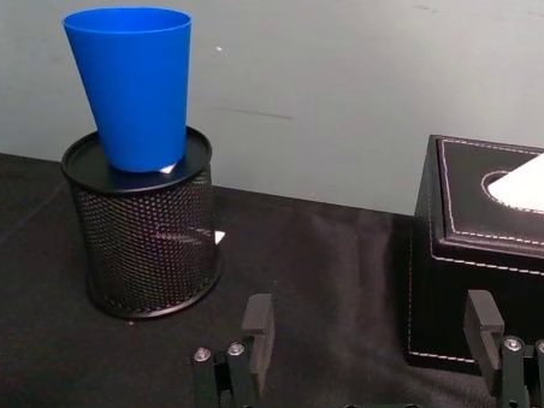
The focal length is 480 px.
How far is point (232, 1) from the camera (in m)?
0.624
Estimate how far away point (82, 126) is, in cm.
76.6
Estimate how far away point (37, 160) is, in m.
0.445
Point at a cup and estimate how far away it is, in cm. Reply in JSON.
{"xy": [131, 51], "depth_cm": 22.8}
